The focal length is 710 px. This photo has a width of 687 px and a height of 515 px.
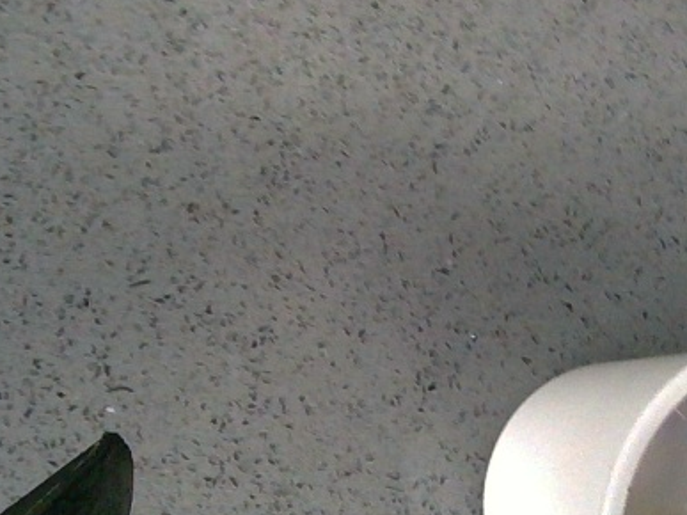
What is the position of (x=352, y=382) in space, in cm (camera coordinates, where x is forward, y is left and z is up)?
(21.1, -0.3, -3.8)

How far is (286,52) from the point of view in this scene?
0.231m

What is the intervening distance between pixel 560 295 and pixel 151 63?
0.148m

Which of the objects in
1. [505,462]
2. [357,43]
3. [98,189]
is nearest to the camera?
[505,462]

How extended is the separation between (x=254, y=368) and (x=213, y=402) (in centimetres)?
1.5

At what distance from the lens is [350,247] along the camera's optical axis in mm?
220

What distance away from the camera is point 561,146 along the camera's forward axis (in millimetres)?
238

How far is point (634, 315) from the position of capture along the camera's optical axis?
0.229 meters

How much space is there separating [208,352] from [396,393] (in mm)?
58

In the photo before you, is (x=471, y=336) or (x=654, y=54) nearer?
(x=471, y=336)

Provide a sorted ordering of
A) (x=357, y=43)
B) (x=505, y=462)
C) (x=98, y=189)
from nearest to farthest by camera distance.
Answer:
1. (x=505, y=462)
2. (x=98, y=189)
3. (x=357, y=43)

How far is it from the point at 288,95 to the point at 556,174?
91 millimetres

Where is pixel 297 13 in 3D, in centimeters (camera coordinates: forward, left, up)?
(23.5, 1.5, 7.8)

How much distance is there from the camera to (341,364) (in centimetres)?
21.2

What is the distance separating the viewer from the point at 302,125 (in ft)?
0.743

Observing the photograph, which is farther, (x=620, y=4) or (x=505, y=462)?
(x=620, y=4)

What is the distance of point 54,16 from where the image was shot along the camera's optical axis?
22.3 centimetres

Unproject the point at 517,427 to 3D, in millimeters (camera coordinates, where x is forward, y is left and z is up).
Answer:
(197, -49, -48)

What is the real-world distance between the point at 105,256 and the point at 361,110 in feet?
0.299

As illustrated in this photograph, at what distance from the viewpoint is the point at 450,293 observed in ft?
0.726

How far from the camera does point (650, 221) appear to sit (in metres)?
0.238

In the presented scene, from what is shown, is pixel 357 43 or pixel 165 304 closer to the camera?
pixel 165 304
